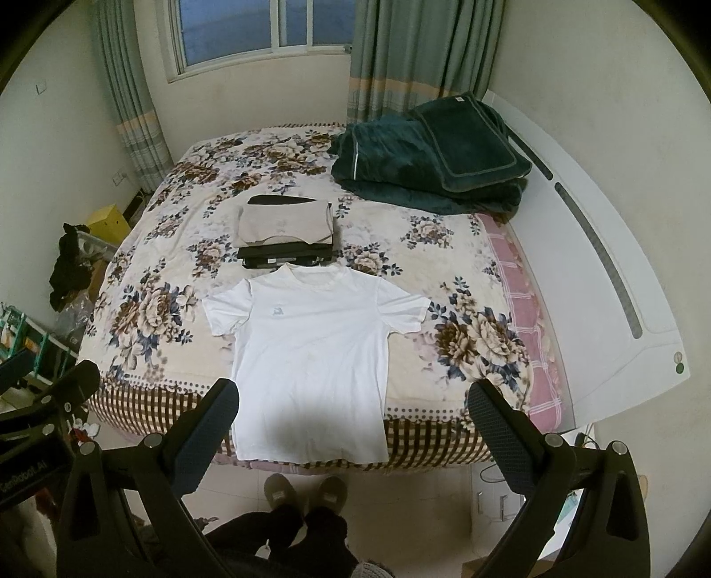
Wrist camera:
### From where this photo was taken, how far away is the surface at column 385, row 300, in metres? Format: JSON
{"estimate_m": 0.861}

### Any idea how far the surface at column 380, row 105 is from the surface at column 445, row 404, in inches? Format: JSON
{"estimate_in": 68.1}

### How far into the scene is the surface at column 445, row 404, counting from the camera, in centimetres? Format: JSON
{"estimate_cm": 70.6}

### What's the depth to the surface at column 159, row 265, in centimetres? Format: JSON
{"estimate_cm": 87.2}

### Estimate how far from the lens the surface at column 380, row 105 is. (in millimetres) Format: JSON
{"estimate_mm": 1407}

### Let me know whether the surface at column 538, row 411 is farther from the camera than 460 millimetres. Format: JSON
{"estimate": true}

